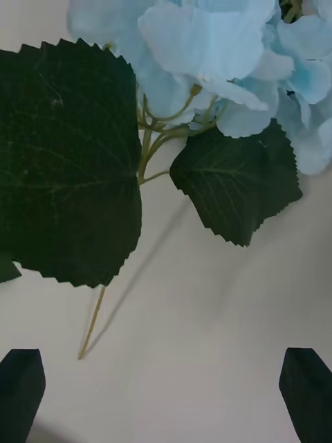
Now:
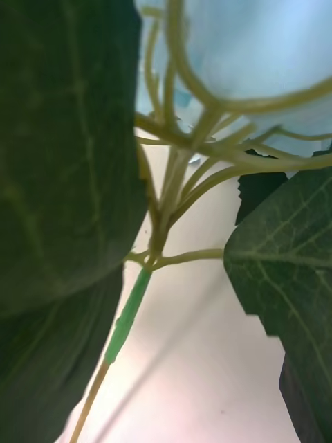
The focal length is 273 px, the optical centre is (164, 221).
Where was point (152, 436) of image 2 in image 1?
[144, 307]
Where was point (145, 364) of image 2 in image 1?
[137, 263]
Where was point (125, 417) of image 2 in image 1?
[127, 298]
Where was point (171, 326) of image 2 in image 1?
[152, 238]
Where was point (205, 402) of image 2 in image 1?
[175, 282]
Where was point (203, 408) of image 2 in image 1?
[173, 286]
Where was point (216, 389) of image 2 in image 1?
[180, 273]
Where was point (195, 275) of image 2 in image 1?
[164, 205]
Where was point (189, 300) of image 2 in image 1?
[162, 221]
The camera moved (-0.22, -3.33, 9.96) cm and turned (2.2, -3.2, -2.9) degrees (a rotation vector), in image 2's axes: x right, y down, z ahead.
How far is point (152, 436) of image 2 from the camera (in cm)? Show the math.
In image 1: (144, 307)
Lens distortion: too large to triangulate
Depth ≈ 15.4 cm
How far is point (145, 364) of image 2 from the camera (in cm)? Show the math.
In image 1: (137, 263)
Lens distortion: small
With the camera's turn undone = (137, 263) rotated by (-2.2, 3.2, 2.9) degrees = (150, 273)
Disparity in y = 273 - 364 = -91 px
Pixels from centre = 273 - 221 = 52 px
Depth = (focal length * move down - pixels from centre * move ahead) / disparity = (273 * (-3.33) - 52 * 9.96) / (-91) = (-909.09 - 517.92) / (-91) = -1427.01 / (-91) = 15.7 cm
